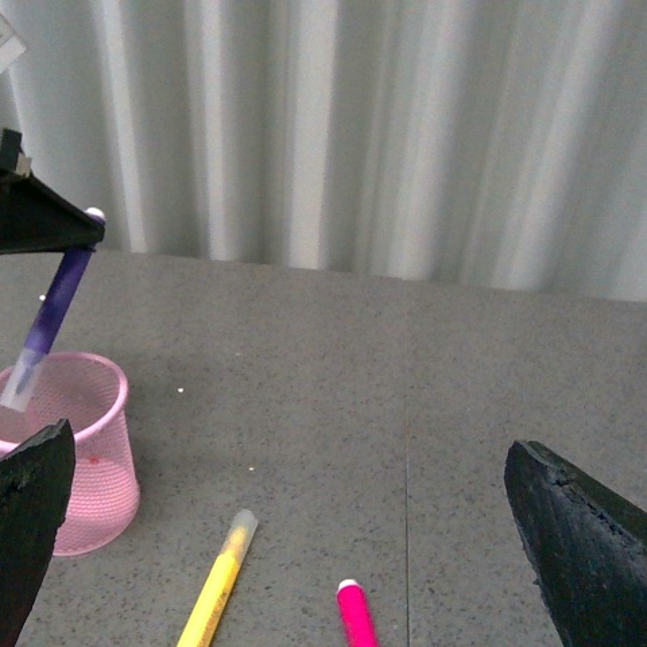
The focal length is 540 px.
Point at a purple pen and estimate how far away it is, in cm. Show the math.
Location: (19, 390)
Edge pixels: (11, 407), (81, 247)
Size in pixels = sqrt((81 - 11)^2 + (407 - 247)^2) = 175 px
Physical size ≈ 10.7 cm
Distance = focal length * physical size / size in pixels = 540 * 10.7 / 175 = 33.0 cm
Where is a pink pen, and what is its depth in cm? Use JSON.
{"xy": [351, 593], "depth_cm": 30.0}
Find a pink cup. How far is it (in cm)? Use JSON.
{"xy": [81, 387], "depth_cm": 35.2}
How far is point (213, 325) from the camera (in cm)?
56.1
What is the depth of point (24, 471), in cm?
8.2
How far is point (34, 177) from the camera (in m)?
0.273
